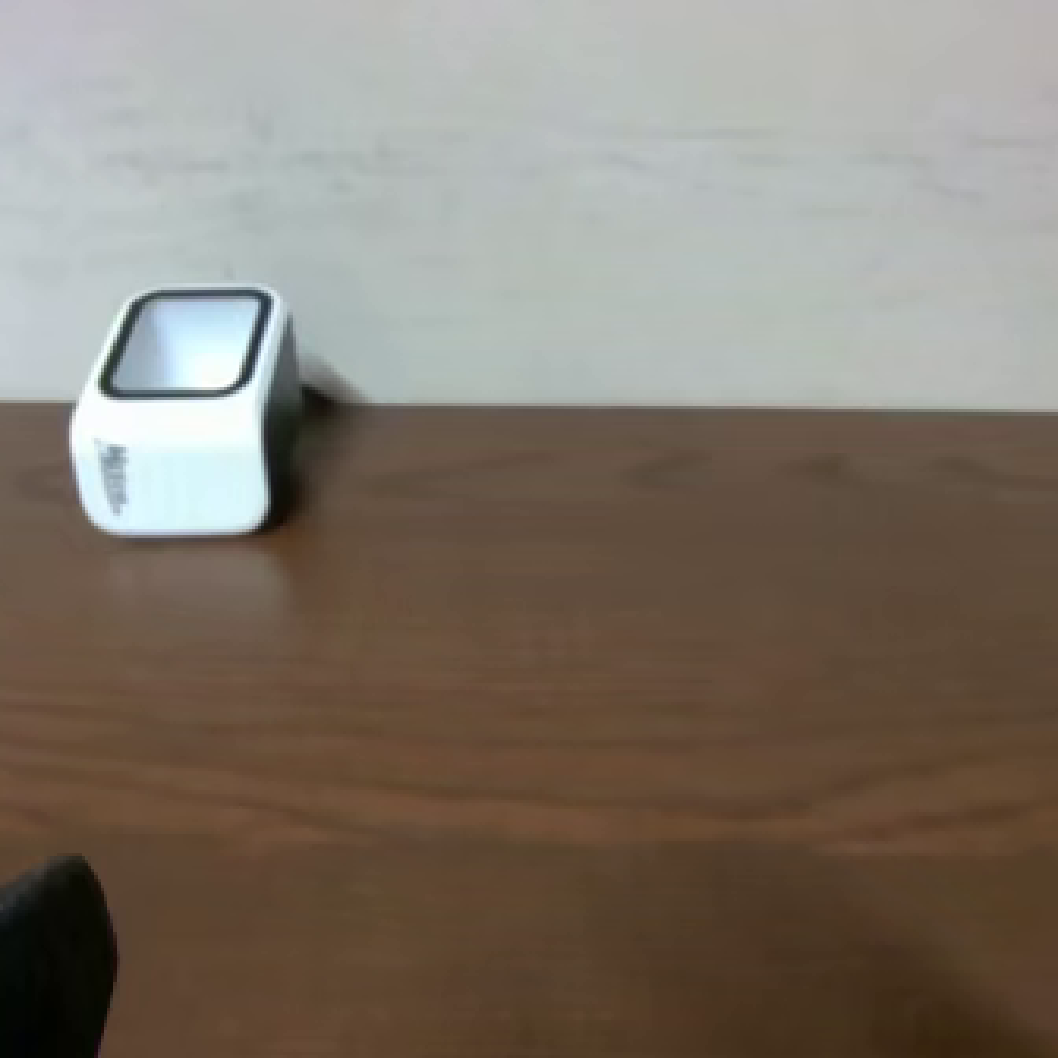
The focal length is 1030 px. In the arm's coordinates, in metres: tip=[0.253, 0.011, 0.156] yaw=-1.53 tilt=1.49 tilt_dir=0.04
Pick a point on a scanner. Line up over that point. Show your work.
Scanner: at (187, 414)
Where the gripper would land: below the picture
Error right in the picture ≈ -0.187 m
Error up in the picture ≈ 0.362 m
Picture right, in the arm's axes = (cos(yaw), sin(yaw)) = (cos(-1.53), sin(-1.53)) = (0.041, -0.999)
Picture up, in the arm's axes = (-sin(yaw), cos(yaw)) = (0.999, 0.041)
Move = error right × picture right + error up × picture up = -0.187 × (0.041, -0.999) + 0.362 × (0.999, 0.041) = (0.354, 0.202) m
Target = tip + move = (0.253, 0.011) + (0.354, 0.202) = (0.607, 0.213) m
Length of the move = √(0.354² + 0.202²) = 0.408 m
Lined up to begin with (within 0.02 m)? 0.408 ≥ 0.02, so no
